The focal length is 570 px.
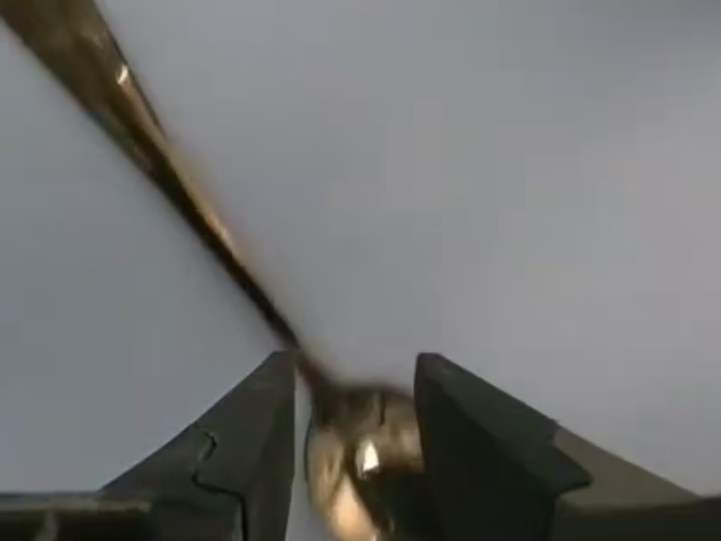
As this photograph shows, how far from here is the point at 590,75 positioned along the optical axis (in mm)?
147

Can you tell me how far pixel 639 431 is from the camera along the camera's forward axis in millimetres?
181

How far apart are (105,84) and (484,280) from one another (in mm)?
99

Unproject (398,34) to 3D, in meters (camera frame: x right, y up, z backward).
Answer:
(0.008, 0.052, -0.126)

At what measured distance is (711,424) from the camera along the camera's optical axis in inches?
7.59

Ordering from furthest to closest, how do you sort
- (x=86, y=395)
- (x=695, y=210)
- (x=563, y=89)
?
1. (x=695, y=210)
2. (x=563, y=89)
3. (x=86, y=395)

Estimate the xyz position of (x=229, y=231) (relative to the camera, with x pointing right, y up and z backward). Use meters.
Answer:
(-0.029, 0.008, -0.120)

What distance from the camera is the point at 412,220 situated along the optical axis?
13.7 cm

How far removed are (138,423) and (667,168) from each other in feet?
0.500

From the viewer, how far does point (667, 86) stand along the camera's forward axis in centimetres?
15.7

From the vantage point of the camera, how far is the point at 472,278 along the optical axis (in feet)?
0.479

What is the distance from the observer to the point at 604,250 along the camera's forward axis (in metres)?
0.161

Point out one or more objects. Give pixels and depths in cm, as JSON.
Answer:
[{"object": "dark spoon", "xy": [137, 124], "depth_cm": 10.9}]

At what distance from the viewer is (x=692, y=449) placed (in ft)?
0.628

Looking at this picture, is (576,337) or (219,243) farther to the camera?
(576,337)

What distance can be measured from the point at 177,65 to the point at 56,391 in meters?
0.072

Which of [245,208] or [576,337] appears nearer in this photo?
[245,208]

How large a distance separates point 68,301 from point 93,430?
1.16 inches
